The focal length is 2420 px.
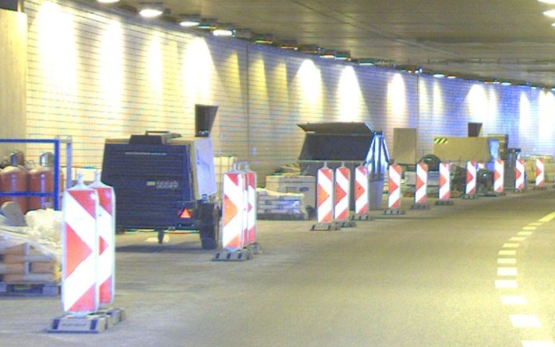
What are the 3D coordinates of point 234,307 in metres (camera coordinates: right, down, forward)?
(-0.41, 1.26, 23.10)

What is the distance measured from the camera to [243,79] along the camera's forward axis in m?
60.8

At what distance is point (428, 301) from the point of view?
24109mm

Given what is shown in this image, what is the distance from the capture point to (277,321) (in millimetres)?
21093

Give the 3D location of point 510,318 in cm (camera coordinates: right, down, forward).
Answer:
(209, 129, 2164)

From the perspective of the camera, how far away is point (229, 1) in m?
49.3

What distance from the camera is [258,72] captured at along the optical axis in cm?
6267

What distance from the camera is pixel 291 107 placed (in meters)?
67.3

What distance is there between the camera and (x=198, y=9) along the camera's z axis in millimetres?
52799

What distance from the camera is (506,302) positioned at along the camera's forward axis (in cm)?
2403

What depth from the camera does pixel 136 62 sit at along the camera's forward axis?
4907 centimetres
